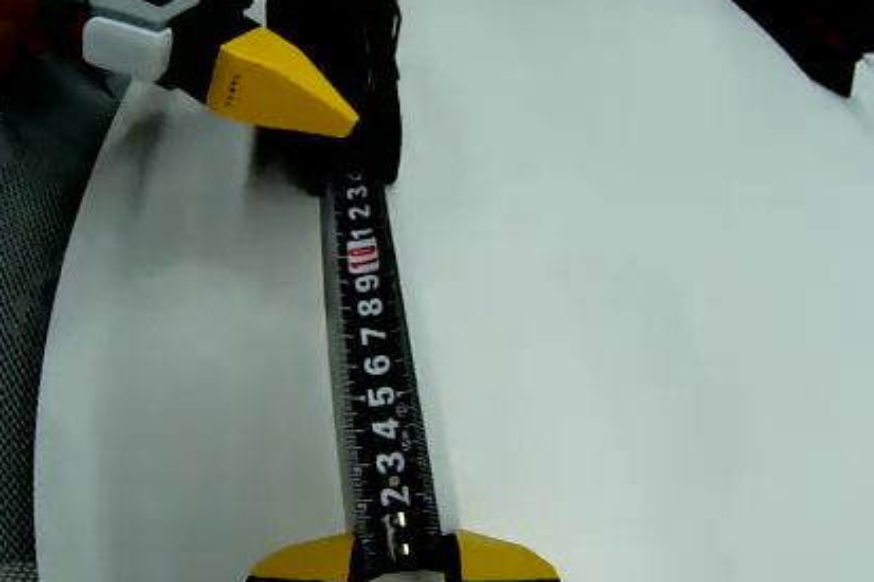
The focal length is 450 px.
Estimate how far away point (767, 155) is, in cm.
17.9
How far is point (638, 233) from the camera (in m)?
0.161
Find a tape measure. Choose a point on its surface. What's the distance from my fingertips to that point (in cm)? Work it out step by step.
Where the fingertips would meet: pixel (417, 516), depth ≈ 12.5 cm
Tape measure: pixel (388, 466), depth ≈ 11.4 cm
Forward = object depth − fingertip depth = 11.4 − 12.5 = -1.1 cm
Right of the fingertips ≈ -0.8 cm
Down from the fingertips ≈ -2.1 cm
Straight-line distance = √(forward² + right² + down²) = √((-1.1)² + (-0.8)² + (-2.1)²) = 2.5 cm
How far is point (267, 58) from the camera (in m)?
0.119
